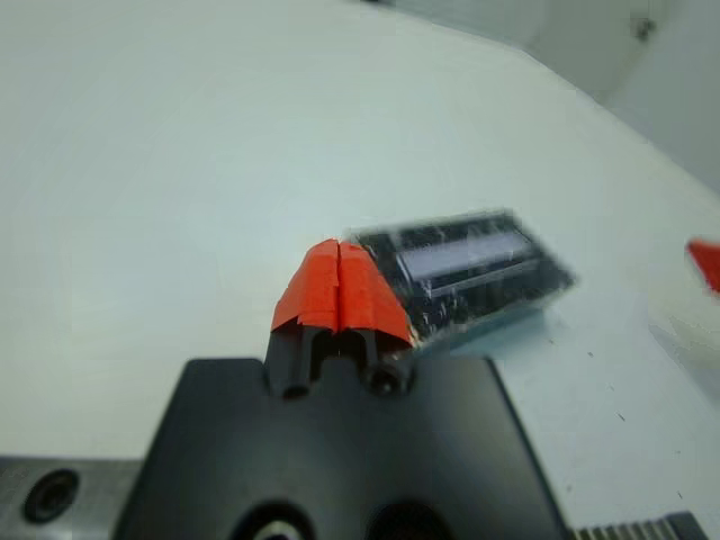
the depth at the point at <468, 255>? 6.5 in
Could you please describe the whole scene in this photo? A dark gripper with orange-red tips reaches over a plain white surface. Just beyond the tips lies a dark, box-like object with a pale strip on its top, and part of something red shows at the right edge.
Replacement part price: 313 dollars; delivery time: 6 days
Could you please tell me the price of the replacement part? 313 dollars
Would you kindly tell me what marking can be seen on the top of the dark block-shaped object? It has a pale, rectangular strip along its top, with a thinner light line beside it.
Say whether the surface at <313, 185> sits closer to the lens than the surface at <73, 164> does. Nope
